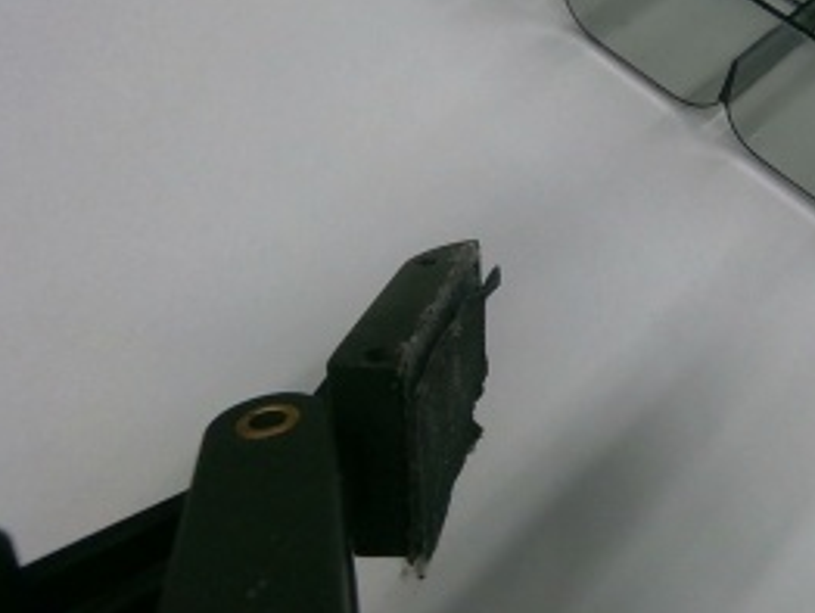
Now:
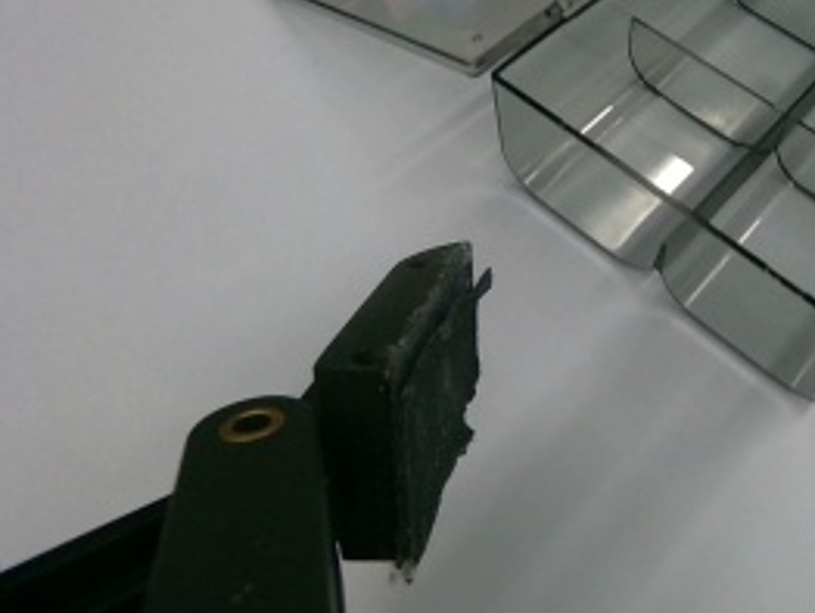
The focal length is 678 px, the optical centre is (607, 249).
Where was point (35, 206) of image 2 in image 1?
[77, 15]
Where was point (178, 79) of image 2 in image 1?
out of view
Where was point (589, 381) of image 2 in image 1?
[645, 213]
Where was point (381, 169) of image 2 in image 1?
[433, 4]
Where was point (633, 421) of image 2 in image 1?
[690, 254]
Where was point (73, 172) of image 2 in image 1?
out of view
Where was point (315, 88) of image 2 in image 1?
out of view
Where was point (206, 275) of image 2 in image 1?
[249, 88]
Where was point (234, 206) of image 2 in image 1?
[280, 28]
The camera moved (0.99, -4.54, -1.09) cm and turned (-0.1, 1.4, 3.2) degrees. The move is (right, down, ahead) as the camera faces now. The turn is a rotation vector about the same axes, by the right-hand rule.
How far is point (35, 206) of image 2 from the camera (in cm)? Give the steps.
In image 1: (77, 15)
Lens distortion: small
With the camera's turn undone = (77, 15) rotated by (0.1, -1.4, -3.2) degrees = (37, 40)
Parallax in y = 40 - 206 = -166 px
Pixels from centre = 40 - 249 = -209 px
Depth = (focal length · move down - pixels from centre · move ahead) / parallax = (678 · (-4.54) - (-209) · (-1.09)) / (-166) = (-3078.12 - 227.81) / (-166) = -3305.93 / (-166) = 19.9 cm
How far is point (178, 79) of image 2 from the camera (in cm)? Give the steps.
In image 1: out of view, so can't triangulate
Depth by eye ≈ 22.4 cm
